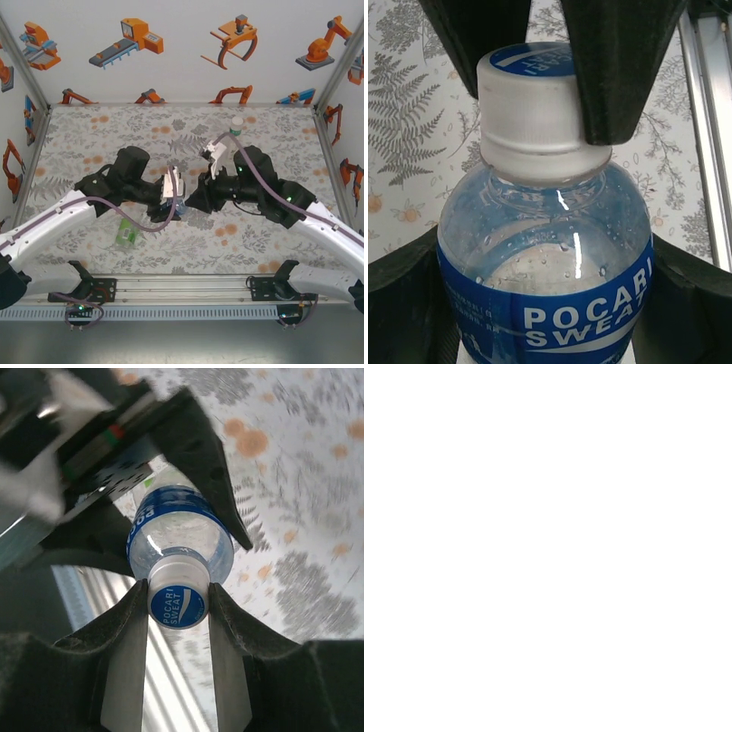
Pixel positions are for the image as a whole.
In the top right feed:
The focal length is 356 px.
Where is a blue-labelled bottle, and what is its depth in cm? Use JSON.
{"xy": [546, 323], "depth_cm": 7.7}
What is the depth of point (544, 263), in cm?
7.8
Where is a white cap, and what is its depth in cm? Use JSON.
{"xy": [531, 106], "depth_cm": 6.9}
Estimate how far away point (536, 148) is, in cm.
7.2
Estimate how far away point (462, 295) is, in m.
0.084
